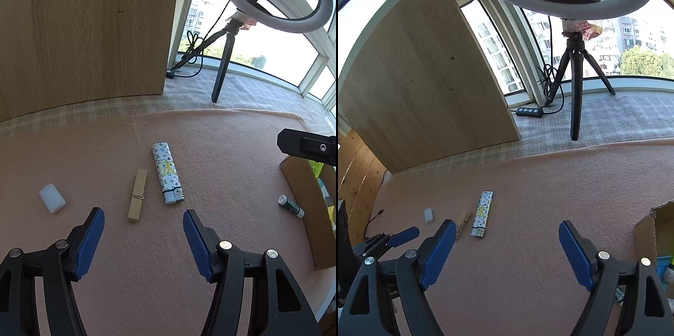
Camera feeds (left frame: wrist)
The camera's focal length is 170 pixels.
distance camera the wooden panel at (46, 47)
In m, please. It's 0.168 metres away.
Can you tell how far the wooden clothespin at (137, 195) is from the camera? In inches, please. Approximately 7.1 inches.
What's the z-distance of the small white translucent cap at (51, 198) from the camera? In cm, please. 16.6 centimetres or so.
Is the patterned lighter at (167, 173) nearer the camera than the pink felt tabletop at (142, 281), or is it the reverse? The pink felt tabletop, I think.
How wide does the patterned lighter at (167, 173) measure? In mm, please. About 23 millimetres across.
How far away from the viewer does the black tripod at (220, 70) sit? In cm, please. 28.1 centimetres, roughly.
